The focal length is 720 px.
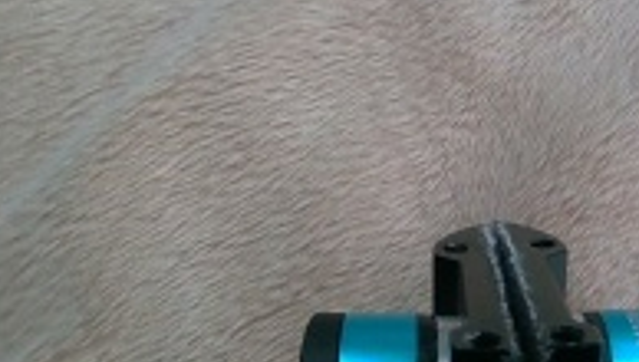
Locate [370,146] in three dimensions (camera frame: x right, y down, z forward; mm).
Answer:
(10, -6, 138)

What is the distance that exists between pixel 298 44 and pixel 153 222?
0.154 feet

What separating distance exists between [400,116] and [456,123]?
0.036 feet

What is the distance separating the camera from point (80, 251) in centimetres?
13.9

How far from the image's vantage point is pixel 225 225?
136 millimetres

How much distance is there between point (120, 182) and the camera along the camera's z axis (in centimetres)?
14.5

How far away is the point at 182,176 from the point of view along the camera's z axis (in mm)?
143

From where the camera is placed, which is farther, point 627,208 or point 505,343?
point 627,208

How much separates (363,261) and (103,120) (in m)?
0.063

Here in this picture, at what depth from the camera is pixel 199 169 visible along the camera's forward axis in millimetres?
143

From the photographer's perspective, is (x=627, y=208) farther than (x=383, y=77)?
No

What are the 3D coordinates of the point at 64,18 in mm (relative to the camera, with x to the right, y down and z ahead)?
(-55, -35, 170)

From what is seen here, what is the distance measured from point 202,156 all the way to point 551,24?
0.075 meters

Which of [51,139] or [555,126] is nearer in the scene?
[555,126]

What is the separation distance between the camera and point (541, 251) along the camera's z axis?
9.2 cm

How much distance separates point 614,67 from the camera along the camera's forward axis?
13.7 centimetres

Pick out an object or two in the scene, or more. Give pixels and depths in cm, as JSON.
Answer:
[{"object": "towel", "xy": [545, 27], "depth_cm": 14.4}]

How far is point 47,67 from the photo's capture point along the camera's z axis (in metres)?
0.164
